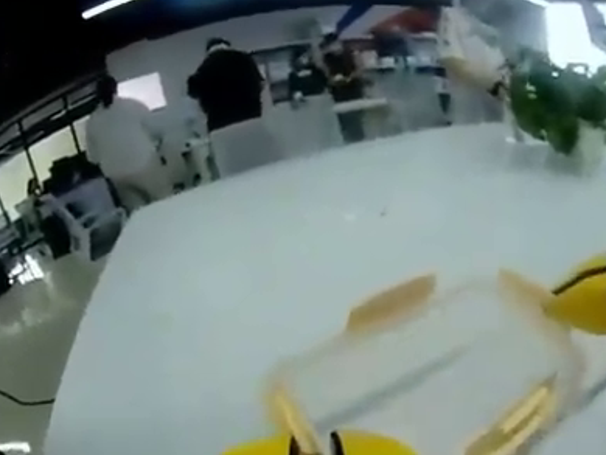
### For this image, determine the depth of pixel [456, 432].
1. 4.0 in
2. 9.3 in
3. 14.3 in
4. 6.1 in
4.

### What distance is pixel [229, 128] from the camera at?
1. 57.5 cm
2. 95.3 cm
2.

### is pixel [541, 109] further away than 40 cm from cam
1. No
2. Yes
2.

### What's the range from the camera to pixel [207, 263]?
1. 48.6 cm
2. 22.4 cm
1.

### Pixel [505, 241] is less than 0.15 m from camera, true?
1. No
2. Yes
1.

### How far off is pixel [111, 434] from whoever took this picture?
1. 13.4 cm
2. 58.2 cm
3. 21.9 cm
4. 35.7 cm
3.

